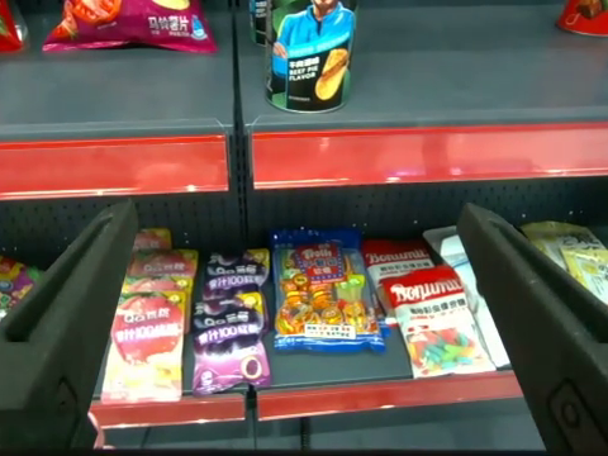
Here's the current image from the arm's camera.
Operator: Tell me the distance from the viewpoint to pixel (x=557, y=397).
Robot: Looking through the camera, pixel (x=557, y=397) is about 3.4 inches away.
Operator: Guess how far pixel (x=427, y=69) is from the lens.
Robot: The picture puts pixel (x=427, y=69) at a depth of 14.9 inches.
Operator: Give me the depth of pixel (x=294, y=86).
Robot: The picture puts pixel (x=294, y=86) at a depth of 11.9 inches.
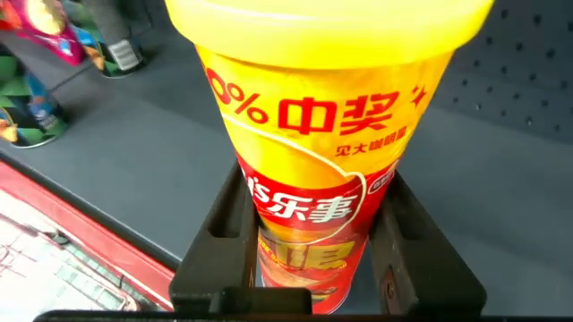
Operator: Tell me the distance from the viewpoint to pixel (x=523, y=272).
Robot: Looking through the camera, pixel (x=523, y=272) is about 9.4 inches away.
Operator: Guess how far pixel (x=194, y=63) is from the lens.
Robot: The picture puts pixel (x=194, y=63) at a depth of 17.2 inches.
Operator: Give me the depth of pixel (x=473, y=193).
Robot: The picture puts pixel (x=473, y=193) at a depth of 11.2 inches.
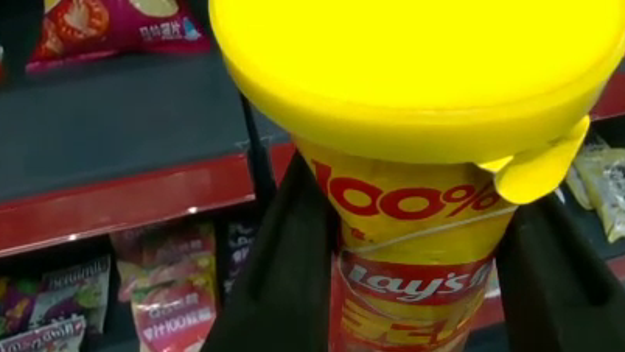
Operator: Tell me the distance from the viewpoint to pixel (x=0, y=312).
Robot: Looking through the camera, pixel (x=0, y=312) is about 31.7 inches away.
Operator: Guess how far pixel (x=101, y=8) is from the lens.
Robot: The picture puts pixel (x=101, y=8) at a depth of 19.2 inches.
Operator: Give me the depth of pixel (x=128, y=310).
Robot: The picture puts pixel (x=128, y=310) at a depth of 31.1 inches.
